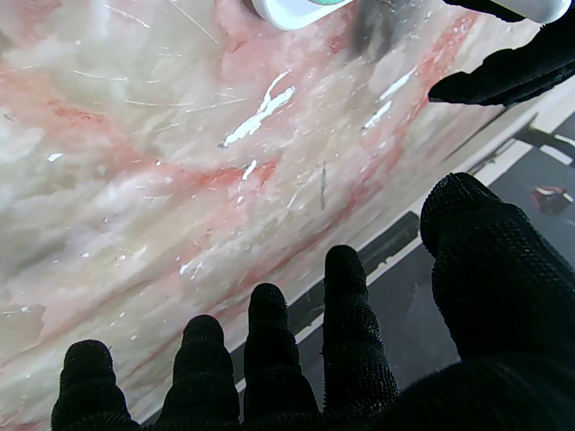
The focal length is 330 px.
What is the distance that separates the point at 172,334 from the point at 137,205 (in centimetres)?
22.2

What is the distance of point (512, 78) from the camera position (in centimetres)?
18.7

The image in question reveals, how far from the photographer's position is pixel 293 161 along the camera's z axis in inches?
10.36

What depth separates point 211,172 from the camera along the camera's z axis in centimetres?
20.3

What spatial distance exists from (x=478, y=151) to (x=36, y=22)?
73.9cm

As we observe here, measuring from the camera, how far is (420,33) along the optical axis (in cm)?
25.5

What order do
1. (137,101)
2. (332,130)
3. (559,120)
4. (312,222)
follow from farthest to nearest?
(559,120), (312,222), (332,130), (137,101)

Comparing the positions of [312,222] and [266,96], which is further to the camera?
[312,222]

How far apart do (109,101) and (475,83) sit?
19.9 cm

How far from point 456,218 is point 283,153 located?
18.1 centimetres

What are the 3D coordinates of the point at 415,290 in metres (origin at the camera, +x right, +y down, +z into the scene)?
(0.209, 0.123, 0.541)

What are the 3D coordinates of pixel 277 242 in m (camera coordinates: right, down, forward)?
(-0.012, 0.030, 0.366)

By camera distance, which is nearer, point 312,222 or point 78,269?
point 78,269

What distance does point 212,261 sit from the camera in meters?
0.293

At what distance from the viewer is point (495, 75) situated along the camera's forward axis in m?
0.191

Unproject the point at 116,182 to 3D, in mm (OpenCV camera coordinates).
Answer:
(-84, -16, 159)

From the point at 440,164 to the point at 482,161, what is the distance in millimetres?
82

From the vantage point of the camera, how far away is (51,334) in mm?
210

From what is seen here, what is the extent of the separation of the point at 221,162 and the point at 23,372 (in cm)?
20.1

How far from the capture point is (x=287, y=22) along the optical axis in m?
0.154

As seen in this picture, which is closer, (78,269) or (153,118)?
(153,118)

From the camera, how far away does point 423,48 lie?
27.6cm

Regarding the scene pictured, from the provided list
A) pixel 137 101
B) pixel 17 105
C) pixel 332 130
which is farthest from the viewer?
pixel 332 130
